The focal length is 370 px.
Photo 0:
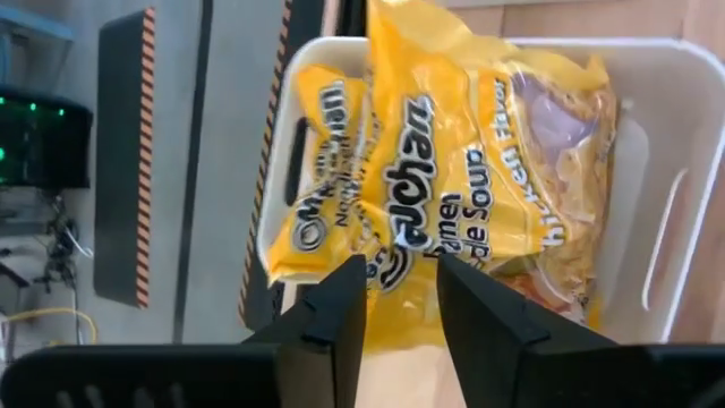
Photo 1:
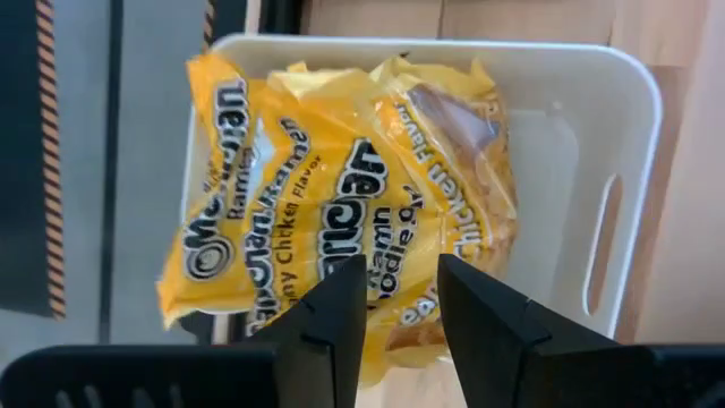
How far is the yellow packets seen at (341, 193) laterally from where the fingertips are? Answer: left by 1.9 centimetres
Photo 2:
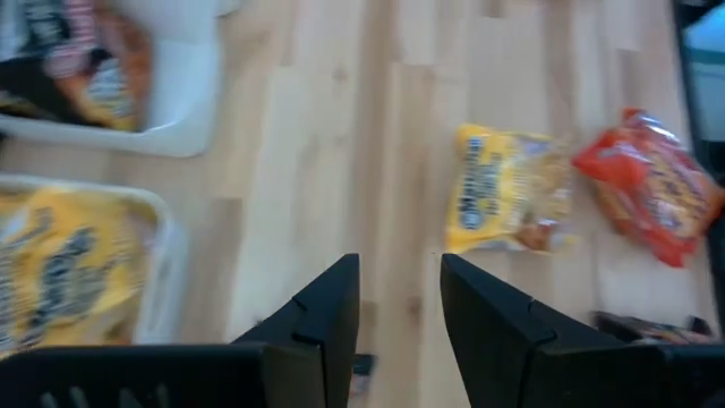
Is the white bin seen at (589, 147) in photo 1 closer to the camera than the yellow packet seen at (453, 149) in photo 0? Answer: no
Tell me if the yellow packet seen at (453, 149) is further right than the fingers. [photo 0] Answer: yes
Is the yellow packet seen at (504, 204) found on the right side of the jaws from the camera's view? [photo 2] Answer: yes
